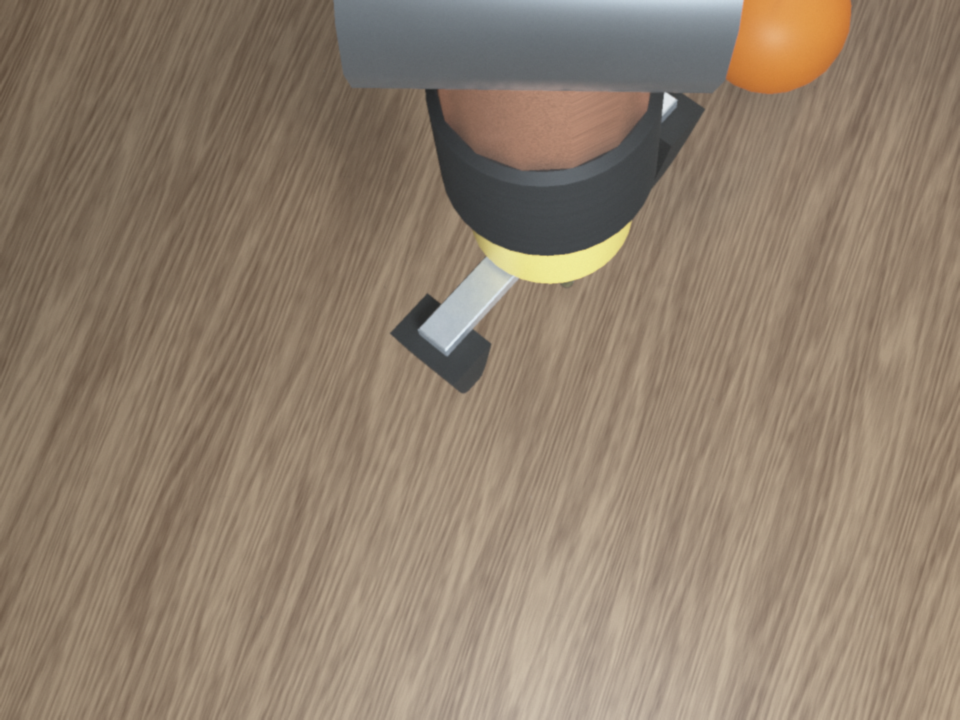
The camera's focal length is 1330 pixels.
So how far away from us is the point at 382,114 in this picture? In cm, please.
The point at 382,114 sits 69.7 cm from the camera.

The point at 438,334 and the point at 438,386: which is further from the camera?
Comparing how far the point at 438,334 and the point at 438,386 are from the camera, the farther is the point at 438,386.

Which is closest to the camera between the point at 323,631 and the point at 595,203?
In this photo, of the point at 323,631 and the point at 595,203, the one closer to the camera is the point at 595,203.

Which one's nearer, the point at 847,442 or the point at 478,2?
Of the point at 847,442 and the point at 478,2, the lower depth value goes to the point at 478,2.

Please give distance of the point at 478,2 from the point at 323,631. In cm, please.
The 3D distance between the point at 478,2 and the point at 323,631 comes to 42.1 cm.

What's the spatial distance between the point at 595,203 and the point at 438,334? In cm, please.
A string stretched from the point at 595,203 to the point at 438,334 would measure 8.7 cm.

